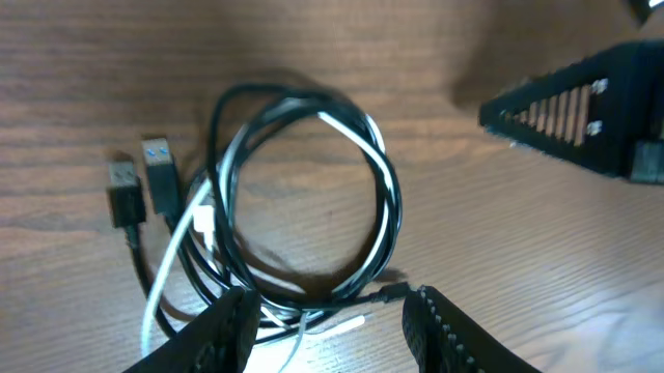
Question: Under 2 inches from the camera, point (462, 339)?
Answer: No.

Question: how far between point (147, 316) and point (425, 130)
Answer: 8 inches.

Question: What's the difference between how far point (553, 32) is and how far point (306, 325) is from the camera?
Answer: 3 inches.

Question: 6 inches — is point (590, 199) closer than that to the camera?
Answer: No.

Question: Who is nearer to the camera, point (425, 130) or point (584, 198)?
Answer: Point (425, 130).

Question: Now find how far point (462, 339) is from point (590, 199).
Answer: 12 inches.

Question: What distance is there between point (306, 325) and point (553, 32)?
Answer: 12 inches.

